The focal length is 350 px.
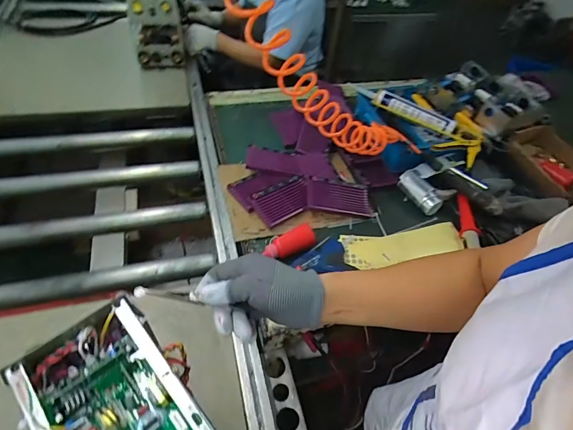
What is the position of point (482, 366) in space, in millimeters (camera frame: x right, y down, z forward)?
(126, 98, 228)

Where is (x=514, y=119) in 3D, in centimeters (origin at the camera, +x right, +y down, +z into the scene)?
(61.2, -25.8, 95.3)

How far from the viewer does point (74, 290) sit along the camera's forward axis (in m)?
0.687

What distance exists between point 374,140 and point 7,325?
82.1 centimetres

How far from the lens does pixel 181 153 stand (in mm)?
1067

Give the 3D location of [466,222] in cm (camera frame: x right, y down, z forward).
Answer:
(42.5, 1.7, 83.9)

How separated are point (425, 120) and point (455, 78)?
10.26 inches

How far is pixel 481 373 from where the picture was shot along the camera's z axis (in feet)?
0.740

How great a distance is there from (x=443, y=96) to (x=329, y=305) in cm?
91.0

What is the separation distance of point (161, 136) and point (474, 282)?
2.979 ft

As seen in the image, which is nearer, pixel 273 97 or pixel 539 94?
pixel 273 97

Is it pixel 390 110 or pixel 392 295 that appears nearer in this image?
pixel 392 295

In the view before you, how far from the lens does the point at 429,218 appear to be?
0.845 metres

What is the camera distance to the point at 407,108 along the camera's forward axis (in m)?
0.977

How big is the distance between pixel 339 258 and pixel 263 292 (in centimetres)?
38.8

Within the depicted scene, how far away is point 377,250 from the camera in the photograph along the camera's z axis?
76.1cm

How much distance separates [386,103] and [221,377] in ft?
2.677

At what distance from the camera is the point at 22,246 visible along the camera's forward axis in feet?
2.546

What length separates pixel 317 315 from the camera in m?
0.359

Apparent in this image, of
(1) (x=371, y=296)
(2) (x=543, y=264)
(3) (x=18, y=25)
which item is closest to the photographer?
(2) (x=543, y=264)

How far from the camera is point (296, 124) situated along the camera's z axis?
3.581 feet

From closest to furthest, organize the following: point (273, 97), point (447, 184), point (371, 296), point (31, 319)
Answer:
point (371, 296) < point (31, 319) < point (447, 184) < point (273, 97)

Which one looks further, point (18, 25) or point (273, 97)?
point (18, 25)
